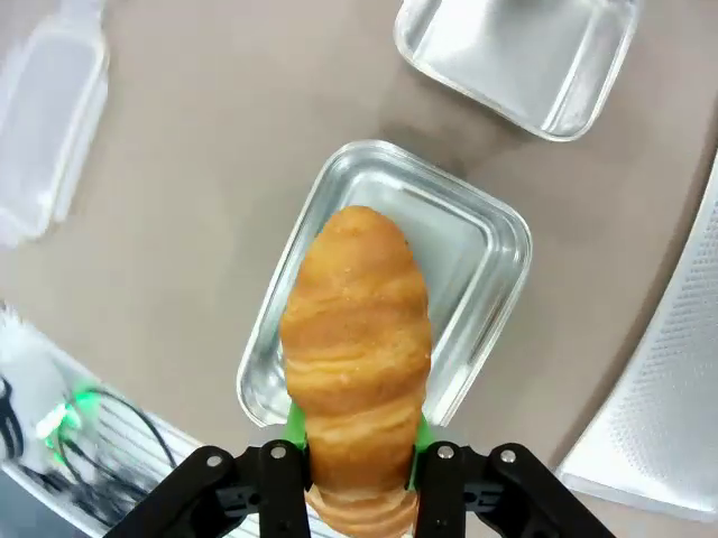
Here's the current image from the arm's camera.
The surface at 203,457 appears at a camera distance of 9cm.
A straight line from the surface at 500,121 to the surface at 233,194 would be 19cm long.
The surface at 453,201 and the surface at 203,457 are 21cm apart.
The camera is separated from the surface at 233,194 by 27cm.
